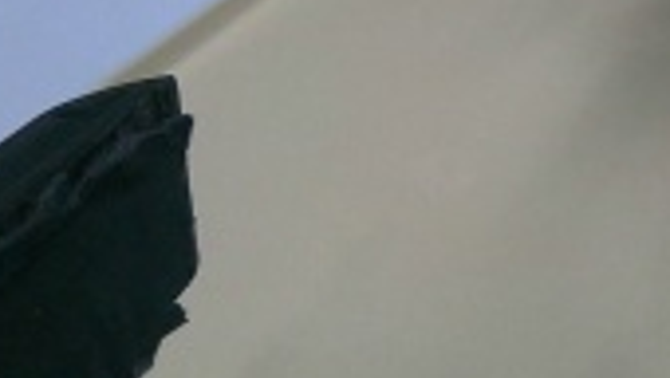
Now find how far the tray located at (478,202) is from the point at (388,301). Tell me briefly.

roughly 0.053 m

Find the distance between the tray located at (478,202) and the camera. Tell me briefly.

Close to 0.315 m.

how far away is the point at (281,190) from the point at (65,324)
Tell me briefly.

Just about 0.251 m.

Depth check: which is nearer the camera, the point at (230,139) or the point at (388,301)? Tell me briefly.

Going with the point at (388,301).

